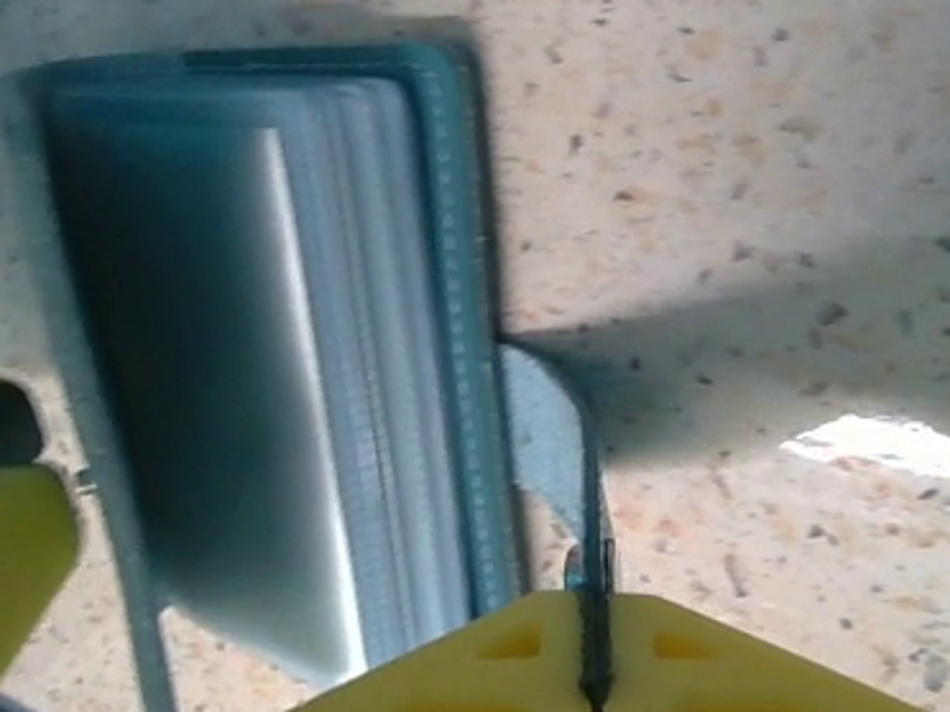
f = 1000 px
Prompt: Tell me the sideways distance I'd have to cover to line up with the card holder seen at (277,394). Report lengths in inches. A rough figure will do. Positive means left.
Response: +2

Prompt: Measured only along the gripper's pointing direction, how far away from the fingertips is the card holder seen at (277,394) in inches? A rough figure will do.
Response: 2

